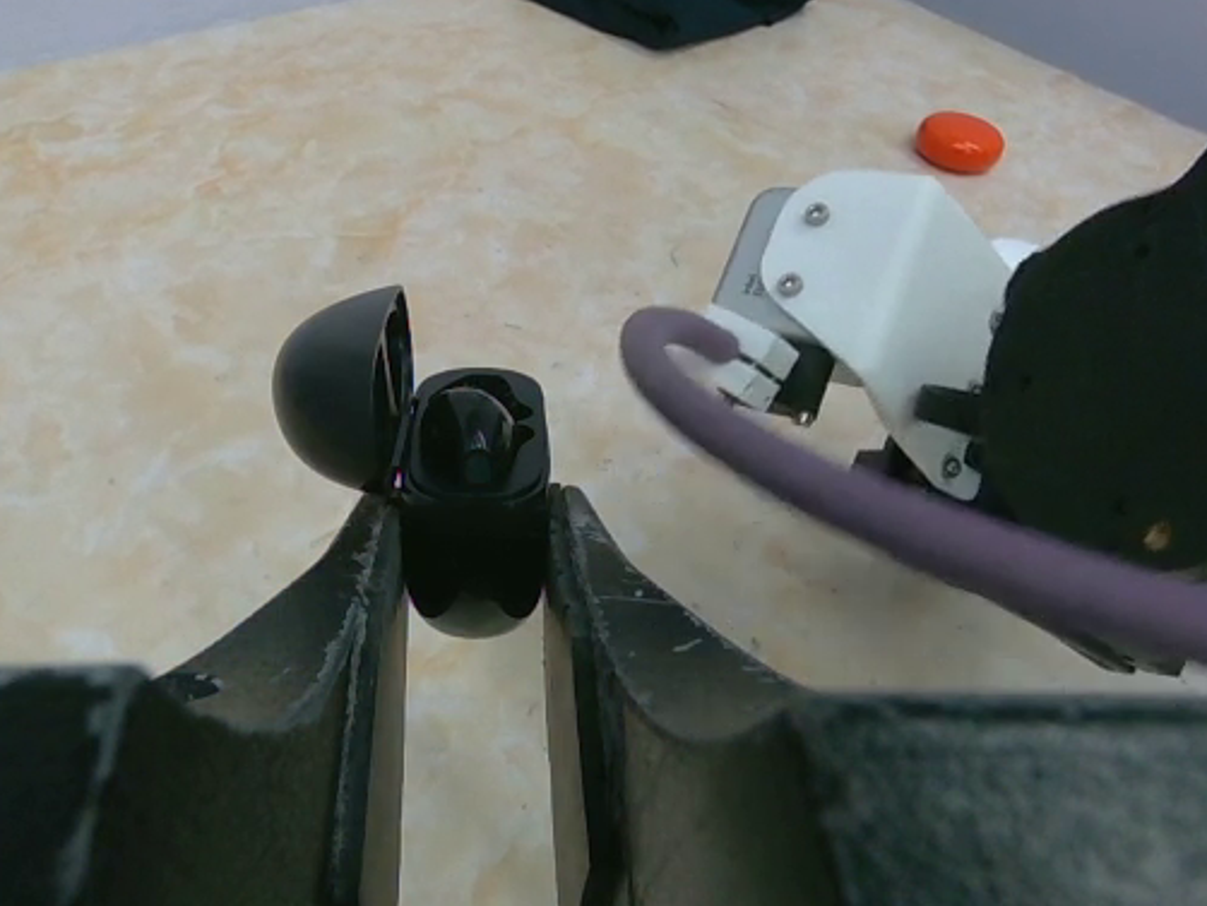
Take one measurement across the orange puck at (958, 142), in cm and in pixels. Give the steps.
Actual size: about 4.7 cm
Opposite edges: (918, 129), (998, 156)
Size in pixels = sqrt((998 - 918)^2 + (156 - 129)^2) = 84 px
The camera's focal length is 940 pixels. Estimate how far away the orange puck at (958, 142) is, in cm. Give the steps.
Depth = focal length * actual size / size in pixels = 940 * 4.7 / 84 = 52.6 cm
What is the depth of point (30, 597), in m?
0.307
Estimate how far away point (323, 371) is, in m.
0.123
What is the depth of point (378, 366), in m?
0.124
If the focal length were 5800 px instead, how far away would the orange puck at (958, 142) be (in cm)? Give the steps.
Depth = focal length * actual size / size in pixels = 5800 * 4.7 / 84 = 324.5 cm
